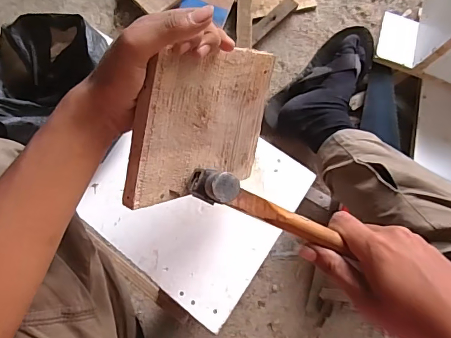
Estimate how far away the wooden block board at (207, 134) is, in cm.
38.8
